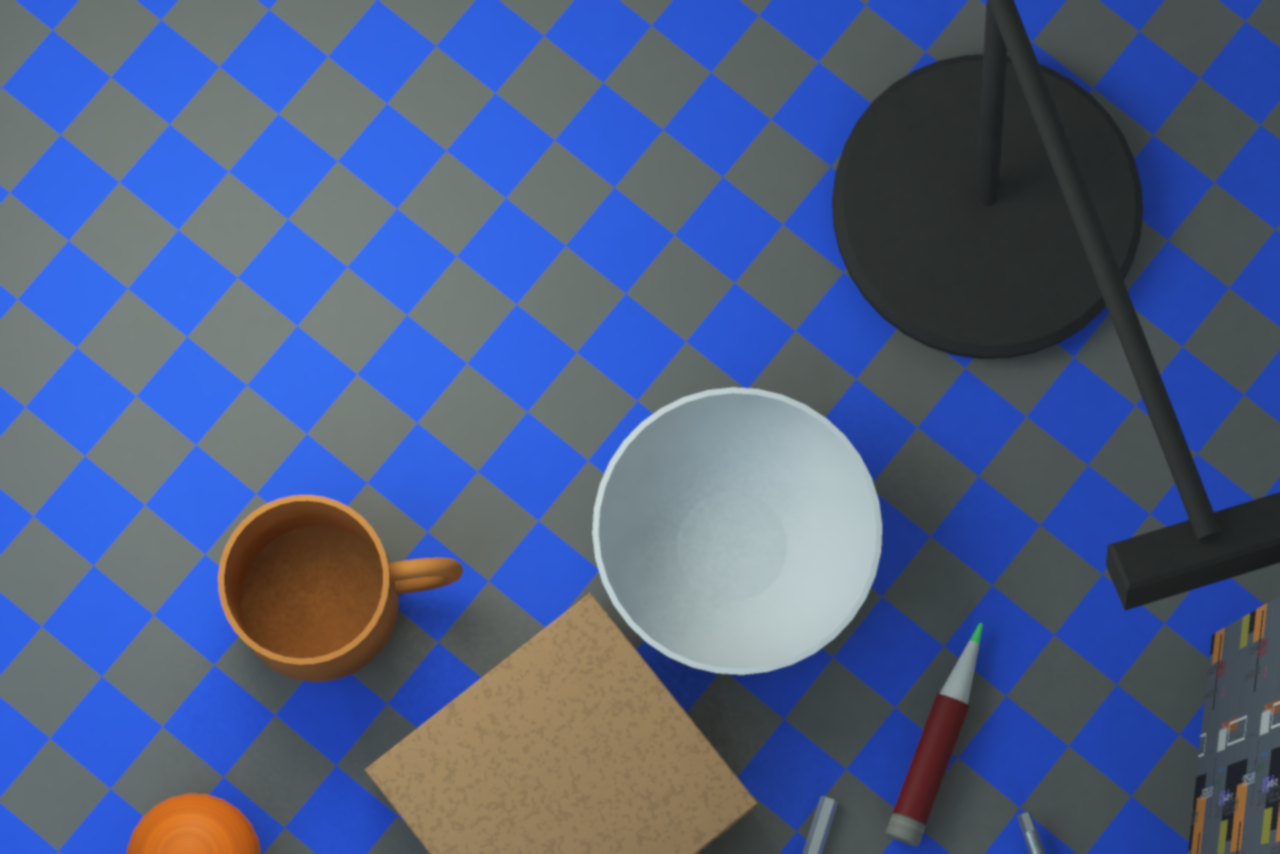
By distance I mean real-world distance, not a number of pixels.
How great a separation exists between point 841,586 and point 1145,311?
23.3 cm

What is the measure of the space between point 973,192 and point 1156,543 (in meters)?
0.330

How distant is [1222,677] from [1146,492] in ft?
0.386

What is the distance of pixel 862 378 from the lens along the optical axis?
5.770 ft

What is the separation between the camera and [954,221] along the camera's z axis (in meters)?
1.757

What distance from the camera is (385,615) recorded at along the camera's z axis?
1662 millimetres

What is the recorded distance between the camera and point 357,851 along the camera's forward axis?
5.606ft

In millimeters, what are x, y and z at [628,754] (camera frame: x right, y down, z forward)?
(-6, 167, 1655)

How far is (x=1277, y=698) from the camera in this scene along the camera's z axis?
1.541 metres

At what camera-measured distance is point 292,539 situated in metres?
1.733

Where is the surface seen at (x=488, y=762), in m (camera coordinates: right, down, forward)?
(-0.077, 0.171, 1.653)

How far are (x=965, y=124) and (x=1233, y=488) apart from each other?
0.245 m

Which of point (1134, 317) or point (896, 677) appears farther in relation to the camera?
point (896, 677)

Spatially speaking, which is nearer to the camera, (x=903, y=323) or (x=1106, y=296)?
(x=1106, y=296)

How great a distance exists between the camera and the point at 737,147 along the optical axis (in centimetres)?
178.0

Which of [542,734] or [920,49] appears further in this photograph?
[920,49]

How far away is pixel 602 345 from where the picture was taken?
175.9cm
